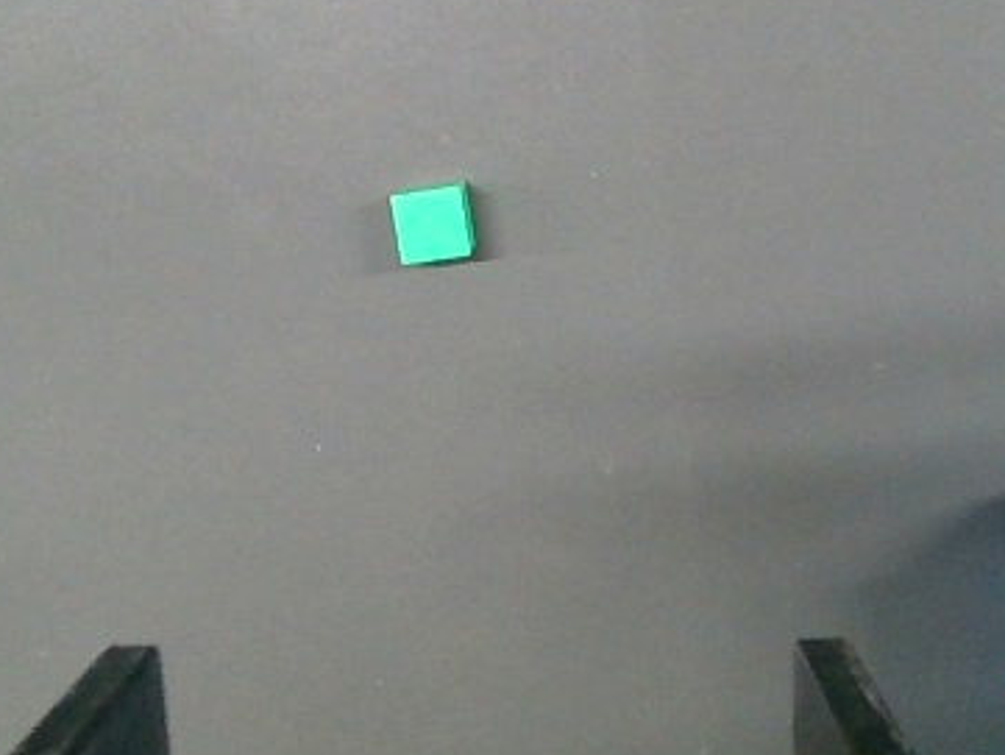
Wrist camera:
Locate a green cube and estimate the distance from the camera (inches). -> (x=432, y=221), 21.2 inches
